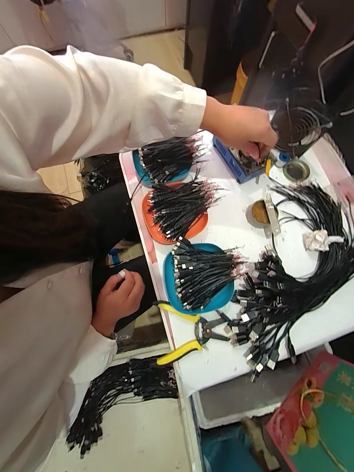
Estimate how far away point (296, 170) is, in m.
0.458
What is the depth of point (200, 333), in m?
0.340
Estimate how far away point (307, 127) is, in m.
0.403
